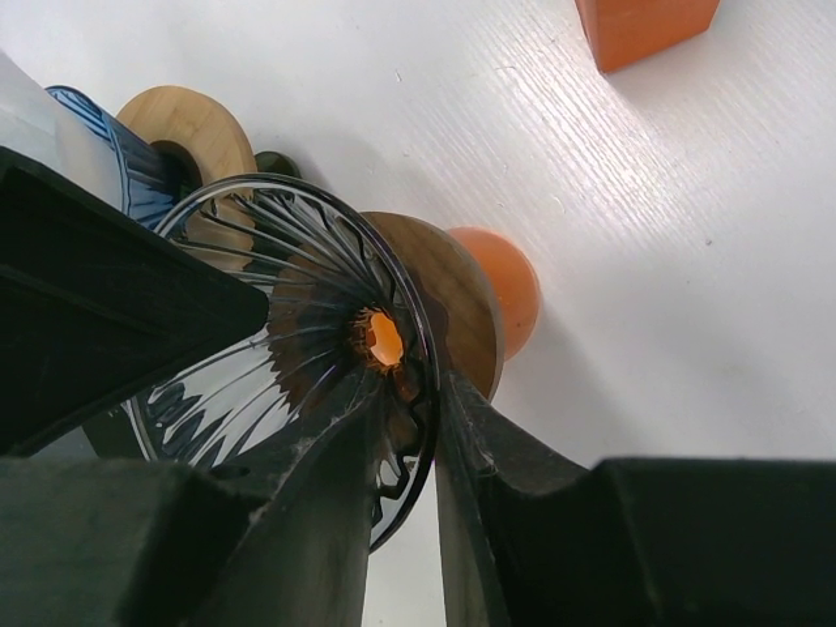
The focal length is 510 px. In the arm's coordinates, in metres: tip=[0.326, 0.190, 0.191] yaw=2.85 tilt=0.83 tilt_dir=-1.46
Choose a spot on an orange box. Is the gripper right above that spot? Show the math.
Orange box: at (625, 32)
Spot straight below the gripper: (447, 351)
Offset right in the image ≈ 0.051 m
Offset up in the image ≈ 0.136 m
Image right, in the arm's axes = (cos(yaw), sin(yaw)) = (cos(2.85), sin(2.85)) = (-0.958, 0.287)
Image up, in the arm's axes = (-sin(yaw), cos(yaw)) = (-0.287, -0.958)
Move = offset right × image right + offset up × image up = 0.051 × (-0.958, 0.287) + 0.136 × (-0.287, -0.958) = (-0.088, -0.116) m
Goal = tip + move = (0.326, 0.190) + (-0.088, -0.116) = (0.238, 0.074) m
Distance to move = √((-0.088)² + (-0.116)²) = 0.146 m
Lined up (within 0.02 m)? 0.146 ≥ 0.02, so no
